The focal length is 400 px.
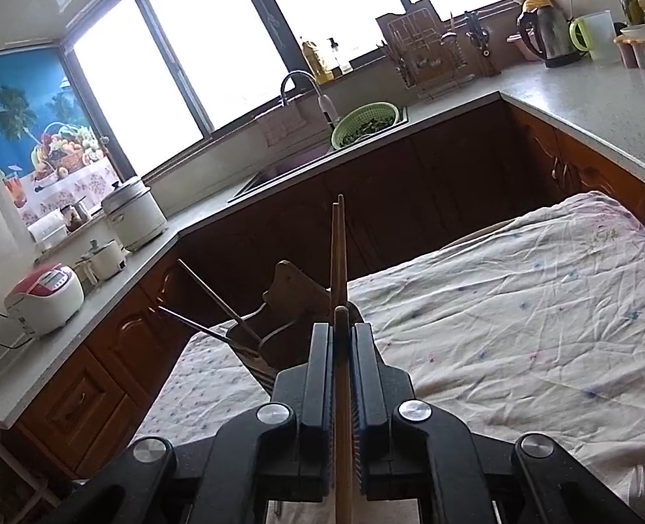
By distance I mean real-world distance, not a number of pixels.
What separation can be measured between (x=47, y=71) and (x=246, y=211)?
177.0 centimetres

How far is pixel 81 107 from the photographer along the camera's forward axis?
213.7 cm

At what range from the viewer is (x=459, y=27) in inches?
55.27

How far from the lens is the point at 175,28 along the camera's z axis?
1953 millimetres

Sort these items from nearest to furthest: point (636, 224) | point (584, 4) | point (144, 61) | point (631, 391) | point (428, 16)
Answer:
1. point (631, 391)
2. point (636, 224)
3. point (584, 4)
4. point (428, 16)
5. point (144, 61)

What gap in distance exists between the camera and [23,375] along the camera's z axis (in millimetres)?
975

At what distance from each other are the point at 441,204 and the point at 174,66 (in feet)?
5.67

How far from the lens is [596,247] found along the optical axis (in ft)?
1.39

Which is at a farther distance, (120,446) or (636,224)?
(120,446)

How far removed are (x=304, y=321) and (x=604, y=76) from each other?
102.8 centimetres

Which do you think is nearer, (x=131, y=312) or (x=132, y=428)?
(x=132, y=428)

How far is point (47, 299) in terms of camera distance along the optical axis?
115.8 centimetres

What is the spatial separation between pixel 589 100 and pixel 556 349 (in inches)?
27.02

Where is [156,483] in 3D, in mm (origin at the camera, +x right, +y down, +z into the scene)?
(-29, 39, 59)

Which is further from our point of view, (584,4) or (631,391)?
(584,4)

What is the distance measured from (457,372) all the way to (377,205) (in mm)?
1124

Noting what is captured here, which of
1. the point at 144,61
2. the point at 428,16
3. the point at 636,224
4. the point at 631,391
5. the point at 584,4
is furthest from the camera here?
the point at 144,61

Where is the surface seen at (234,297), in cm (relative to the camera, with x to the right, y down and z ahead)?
(-40.2, 16.7, 180.9)

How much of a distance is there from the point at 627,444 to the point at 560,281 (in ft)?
0.77

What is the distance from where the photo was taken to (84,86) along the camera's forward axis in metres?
2.13

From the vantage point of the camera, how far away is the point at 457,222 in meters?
1.45

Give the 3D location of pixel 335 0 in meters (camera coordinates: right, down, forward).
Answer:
(0.057, -1.341, 1.750)

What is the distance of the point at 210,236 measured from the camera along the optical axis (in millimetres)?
1660
